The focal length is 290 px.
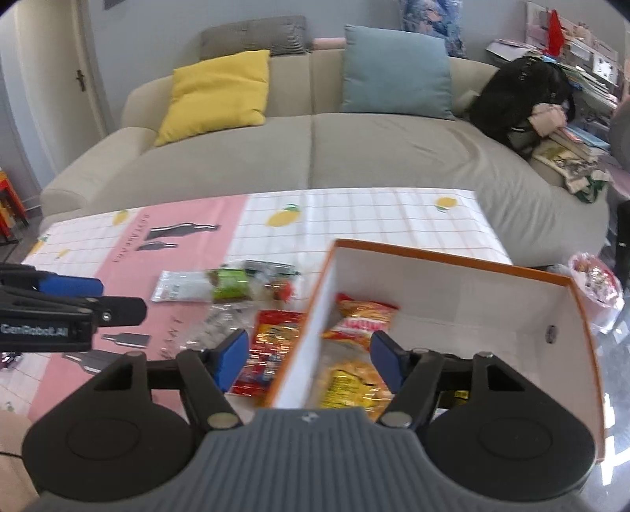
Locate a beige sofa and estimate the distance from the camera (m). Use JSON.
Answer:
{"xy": [315, 157], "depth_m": 0.762}

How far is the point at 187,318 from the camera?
39.3 centimetres

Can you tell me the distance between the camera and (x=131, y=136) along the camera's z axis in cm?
105.1

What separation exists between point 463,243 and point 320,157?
44.8cm

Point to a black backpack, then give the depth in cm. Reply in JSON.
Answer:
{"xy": [519, 98], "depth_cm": 68.9}

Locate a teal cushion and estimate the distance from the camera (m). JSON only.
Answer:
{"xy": [398, 71], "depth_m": 0.915}

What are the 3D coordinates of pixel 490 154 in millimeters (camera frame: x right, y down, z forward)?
(527, -325, 705)

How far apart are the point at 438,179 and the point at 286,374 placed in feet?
2.001

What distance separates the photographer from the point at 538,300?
0.274 metres

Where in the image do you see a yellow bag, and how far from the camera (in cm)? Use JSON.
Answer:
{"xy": [350, 386], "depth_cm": 27.5}

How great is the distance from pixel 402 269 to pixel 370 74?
971mm

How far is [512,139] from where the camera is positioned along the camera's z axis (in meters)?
0.758

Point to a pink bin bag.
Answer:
(598,287)

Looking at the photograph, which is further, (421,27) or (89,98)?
(89,98)

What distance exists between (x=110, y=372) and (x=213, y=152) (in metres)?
0.873

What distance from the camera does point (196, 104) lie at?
94.7 cm

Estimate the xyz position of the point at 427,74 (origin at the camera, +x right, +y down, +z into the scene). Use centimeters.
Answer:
(45.5, -73.9, 90.3)

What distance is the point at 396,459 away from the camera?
43 mm

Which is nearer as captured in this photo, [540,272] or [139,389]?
[139,389]

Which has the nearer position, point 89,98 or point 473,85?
point 473,85

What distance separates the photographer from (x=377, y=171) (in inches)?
26.27

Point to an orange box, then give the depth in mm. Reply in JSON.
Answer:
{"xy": [472, 264], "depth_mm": 277}

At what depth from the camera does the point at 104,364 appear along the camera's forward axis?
0.335 m
